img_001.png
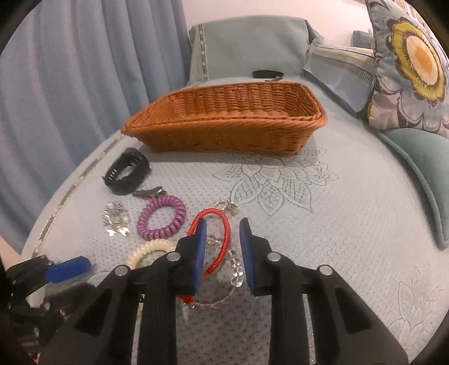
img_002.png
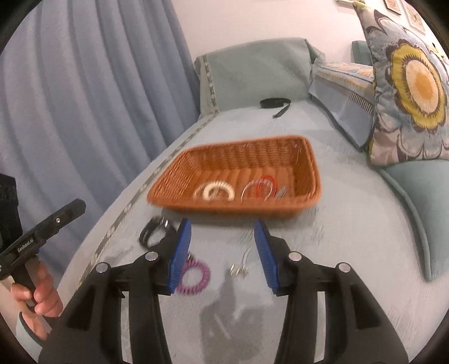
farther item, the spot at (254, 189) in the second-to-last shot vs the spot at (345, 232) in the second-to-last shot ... The spot at (254, 189) in the second-to-last shot
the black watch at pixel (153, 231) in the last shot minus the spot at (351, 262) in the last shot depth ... 13.8cm
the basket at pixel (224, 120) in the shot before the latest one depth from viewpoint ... 17.0cm
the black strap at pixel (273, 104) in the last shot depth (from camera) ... 86.6cm
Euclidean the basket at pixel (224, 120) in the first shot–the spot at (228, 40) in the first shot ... 105.4cm
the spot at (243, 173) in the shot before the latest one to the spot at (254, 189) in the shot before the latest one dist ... 2.9cm
